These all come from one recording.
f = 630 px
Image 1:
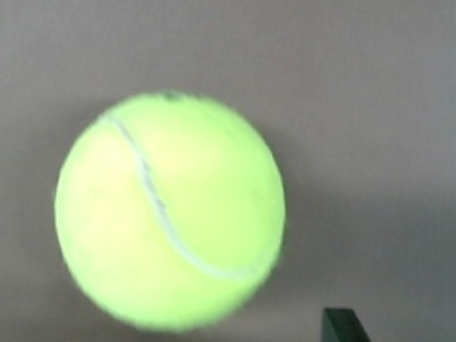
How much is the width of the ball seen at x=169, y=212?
6.9cm
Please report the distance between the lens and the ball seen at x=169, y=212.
17.1cm
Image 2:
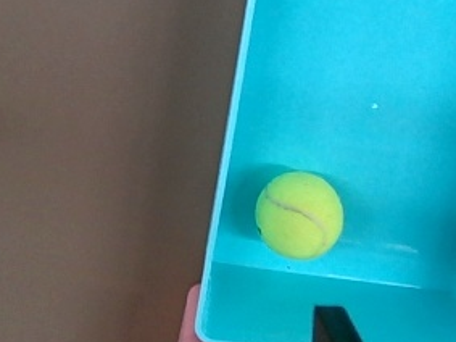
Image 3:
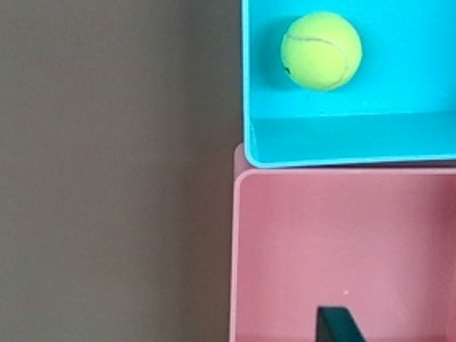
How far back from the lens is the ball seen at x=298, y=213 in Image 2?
45.1cm
